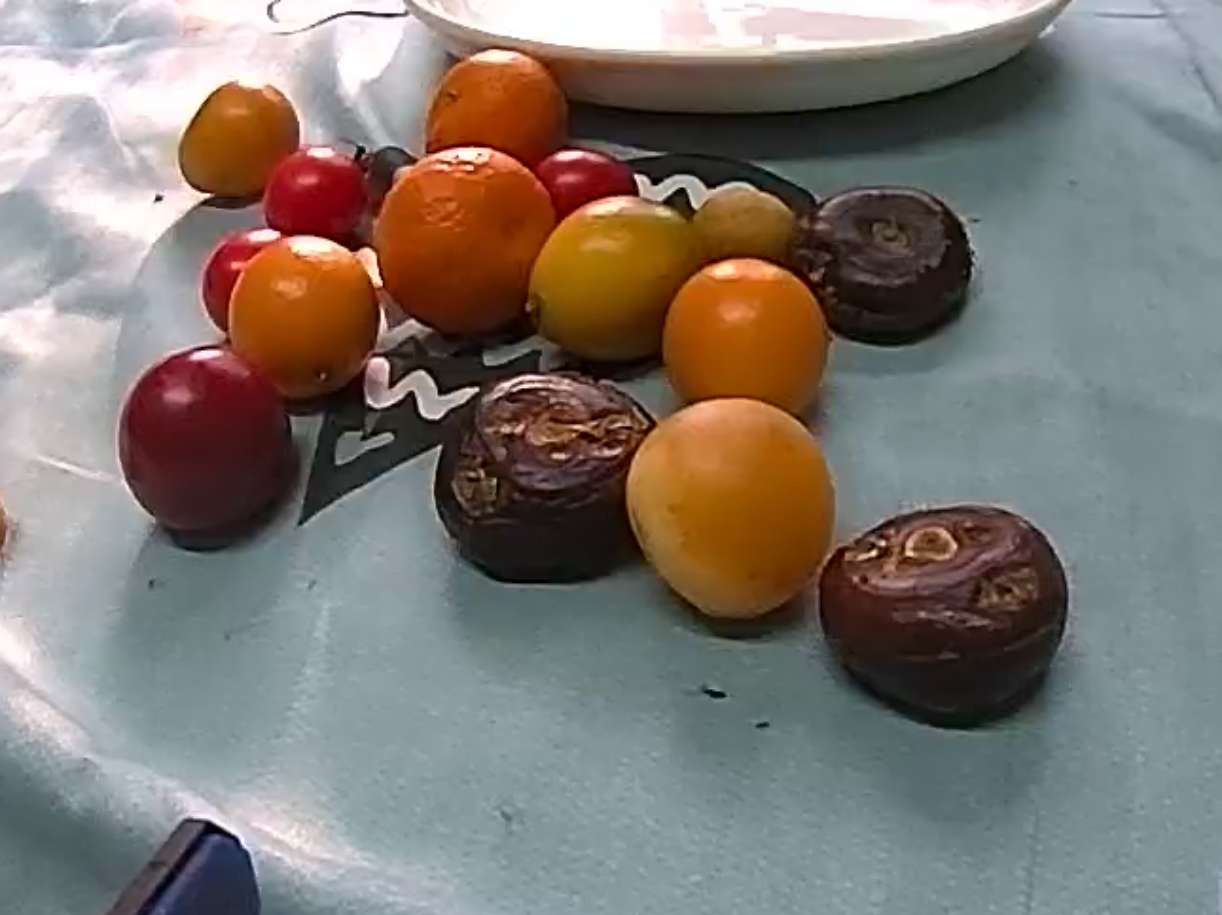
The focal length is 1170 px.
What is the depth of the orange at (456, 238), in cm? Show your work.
Real size ≈ 4.5 cm
Edge pixels: (427, 324), (488, 149)
Apparent size = √((488 − 427)² + (324 − 149)²) = 185 px
Depth = focal length × real size / apparent size = 1170 × 4.5 / 185 = 28.5 cm
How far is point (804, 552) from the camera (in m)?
0.205
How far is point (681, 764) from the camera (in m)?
0.193
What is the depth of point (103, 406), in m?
0.271
